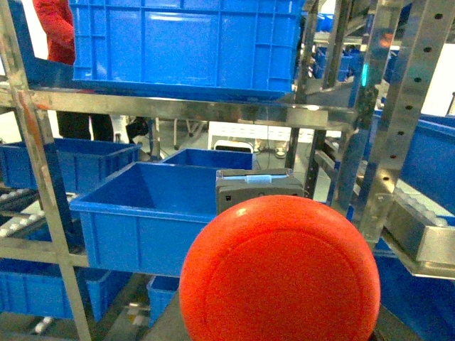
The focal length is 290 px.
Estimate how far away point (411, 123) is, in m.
0.548
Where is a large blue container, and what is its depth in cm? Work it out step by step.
Position in the image: (229, 49)
Endpoints: (76, 49), (296, 49)
Span in pixels = 296 - 76 = 220 px
True span ≈ 39.8 cm
Distance = focal length · true span / span in pixels = 290 · 39.8 / 220 = 52.5 cm
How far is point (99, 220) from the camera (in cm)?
63.0
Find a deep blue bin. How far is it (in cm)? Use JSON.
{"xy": [143, 219], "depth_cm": 61.8}
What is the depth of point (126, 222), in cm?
62.3
